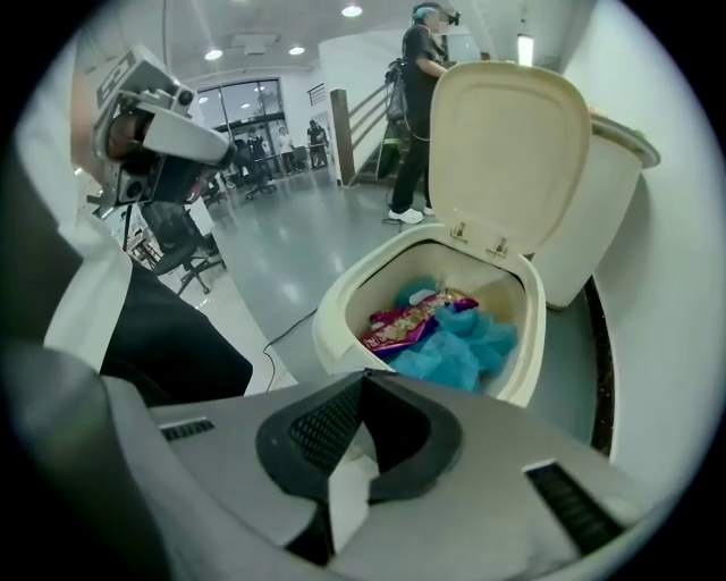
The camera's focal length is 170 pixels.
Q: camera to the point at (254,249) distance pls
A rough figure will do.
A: 120 cm or so.
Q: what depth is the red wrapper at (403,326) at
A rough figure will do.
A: 26 cm or so.
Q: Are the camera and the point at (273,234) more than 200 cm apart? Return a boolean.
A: False
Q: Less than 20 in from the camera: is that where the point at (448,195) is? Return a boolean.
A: True
